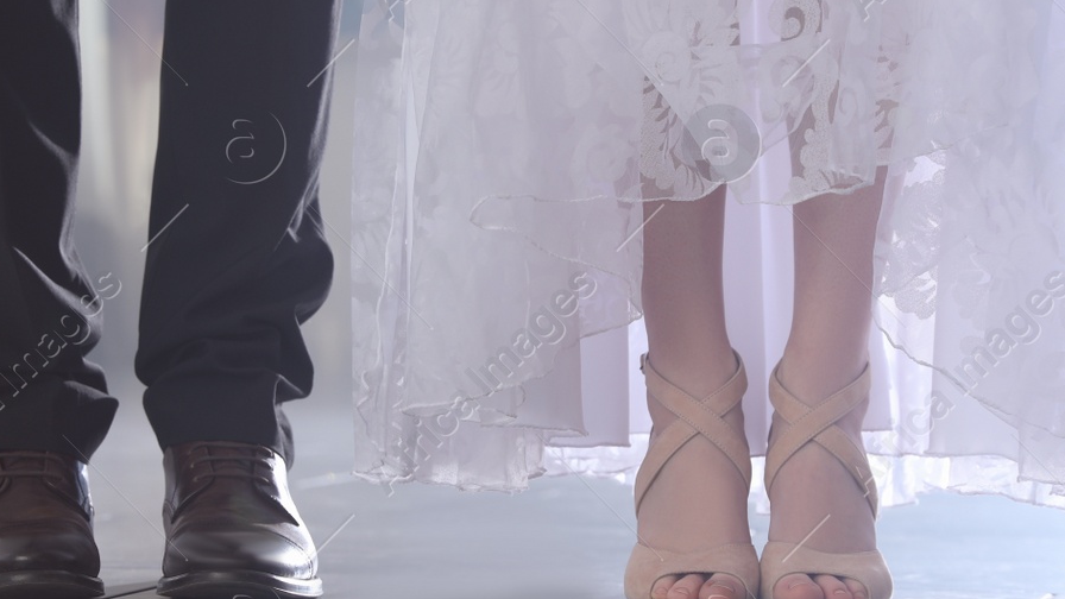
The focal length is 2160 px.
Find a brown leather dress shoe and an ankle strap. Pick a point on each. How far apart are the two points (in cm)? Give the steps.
Brown leather dress shoe: at (23, 531), depth ≈ 136.8 cm
Ankle strap: at (819, 432), depth ≈ 138.7 cm
Difference across the image ≈ 51.1 cm
Depth difference = 138.7 - 136.8 = 1.9 cm
Distance = sqrt(difference across the image^2 + depth difference^2) = sqrt(51.1^2 + 1.9^2) = 51.1 cm
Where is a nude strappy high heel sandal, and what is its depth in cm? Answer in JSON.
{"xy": [651, 467], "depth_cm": 140.5}
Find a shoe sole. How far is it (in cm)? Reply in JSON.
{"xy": [24, 588], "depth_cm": 135.0}
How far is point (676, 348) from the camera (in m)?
1.407
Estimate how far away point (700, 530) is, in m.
1.371
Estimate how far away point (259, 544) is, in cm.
136.1
